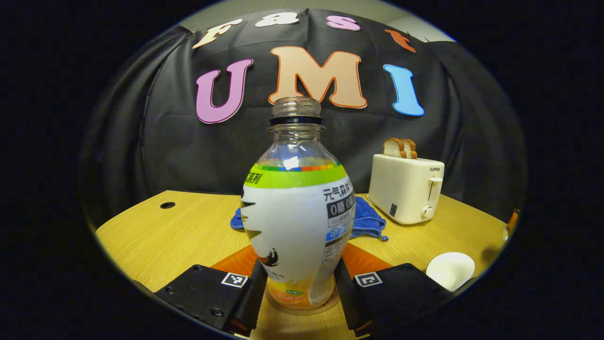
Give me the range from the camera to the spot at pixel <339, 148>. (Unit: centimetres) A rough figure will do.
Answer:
56 cm
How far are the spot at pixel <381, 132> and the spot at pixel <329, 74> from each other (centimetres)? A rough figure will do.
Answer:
33 cm
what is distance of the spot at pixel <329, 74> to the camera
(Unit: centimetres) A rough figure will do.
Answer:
46 cm
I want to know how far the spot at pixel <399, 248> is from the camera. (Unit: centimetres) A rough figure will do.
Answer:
21 cm
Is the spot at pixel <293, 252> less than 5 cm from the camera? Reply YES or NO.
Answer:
NO
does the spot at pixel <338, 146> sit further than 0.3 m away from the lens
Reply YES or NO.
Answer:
YES
